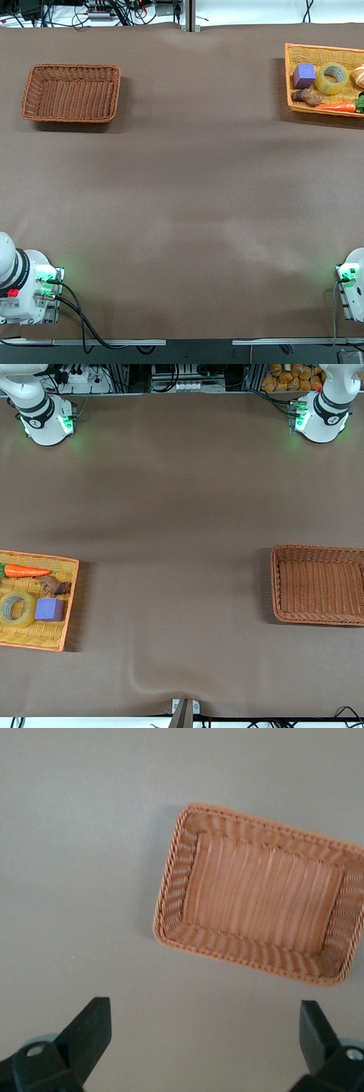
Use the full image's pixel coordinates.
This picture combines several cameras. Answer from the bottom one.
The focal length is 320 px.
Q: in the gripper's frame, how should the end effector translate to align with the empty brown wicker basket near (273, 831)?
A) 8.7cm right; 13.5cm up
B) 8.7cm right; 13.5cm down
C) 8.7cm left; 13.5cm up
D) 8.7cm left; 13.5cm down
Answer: A
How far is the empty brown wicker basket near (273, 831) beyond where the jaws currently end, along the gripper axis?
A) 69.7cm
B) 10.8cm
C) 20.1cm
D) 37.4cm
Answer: D
